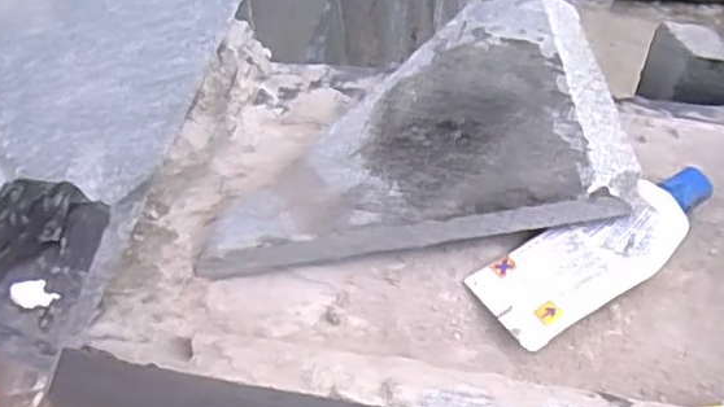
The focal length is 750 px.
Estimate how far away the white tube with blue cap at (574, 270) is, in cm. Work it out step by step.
Edge pixels: (492, 315), (713, 187)
Physical size ≈ 10.8 cm
Size in the image = sqrt((713 - 492)^2 + (315 - 187)^2) = 255 px
Depth = focal length * physical size / size in the image = 750 * 10.8 / 255 = 31.8 cm
